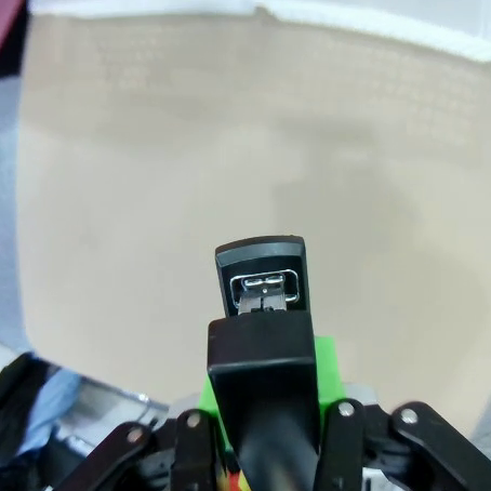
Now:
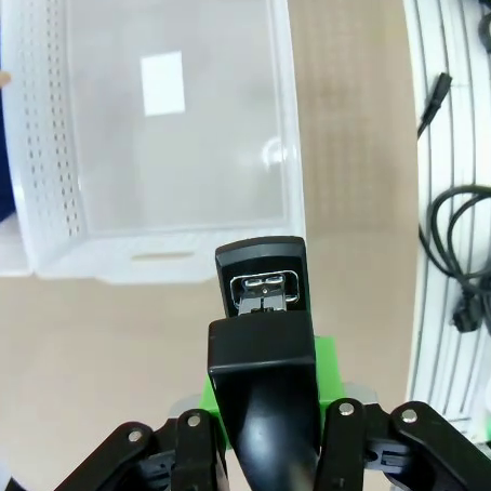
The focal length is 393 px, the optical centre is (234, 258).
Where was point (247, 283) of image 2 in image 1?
moved
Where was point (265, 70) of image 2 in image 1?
out of view
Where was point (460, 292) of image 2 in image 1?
out of view
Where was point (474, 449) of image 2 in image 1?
on the gripper
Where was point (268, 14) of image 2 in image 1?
out of view
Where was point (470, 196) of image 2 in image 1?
out of view
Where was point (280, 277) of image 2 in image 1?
moved
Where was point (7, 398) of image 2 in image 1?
[73, 210]
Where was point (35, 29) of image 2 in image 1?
out of view
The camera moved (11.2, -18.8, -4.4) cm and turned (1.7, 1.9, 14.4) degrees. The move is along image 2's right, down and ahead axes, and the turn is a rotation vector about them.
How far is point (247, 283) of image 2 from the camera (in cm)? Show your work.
Same point in image 1: it moved, so can't triangulate
Estimated depth ≈ 13.3 cm
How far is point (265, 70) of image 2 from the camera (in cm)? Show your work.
Same point in image 1: out of view, so can't triangulate
Estimated depth ≈ 28.7 cm
